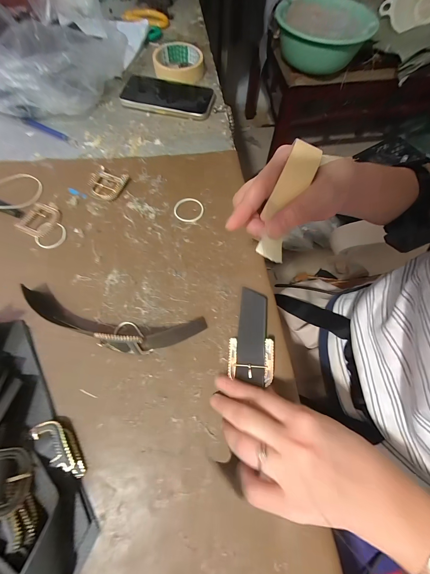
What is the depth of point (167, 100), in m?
0.41
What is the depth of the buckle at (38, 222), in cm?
32.2
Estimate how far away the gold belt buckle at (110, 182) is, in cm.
34.6
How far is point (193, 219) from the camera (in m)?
0.33
